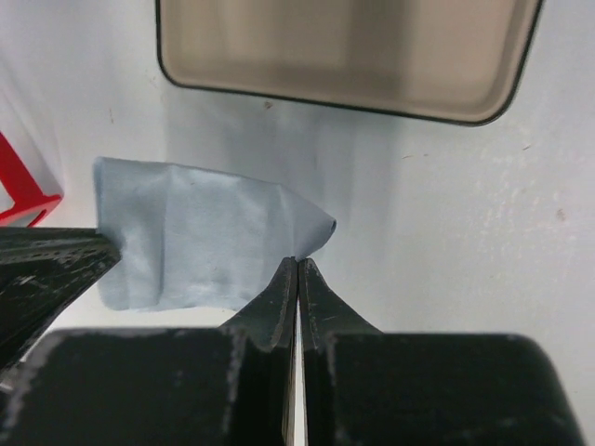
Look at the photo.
Input: If you measured straight from the spot at pixel (150, 222) to the spot at pixel (450, 82) with a ruler, what would you get (metres)?
Output: 0.141
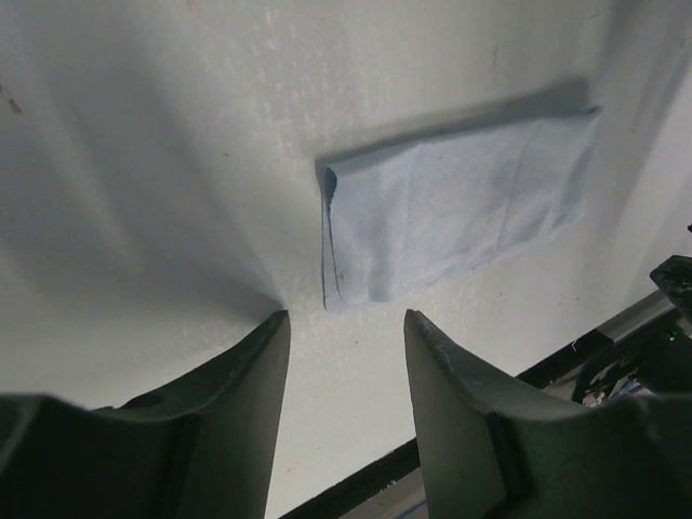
Input: If you measured straight from the spot at pixel (315, 227) to the spot at pixel (493, 393) with a ruler, what would you get (metres)?
Output: 0.078
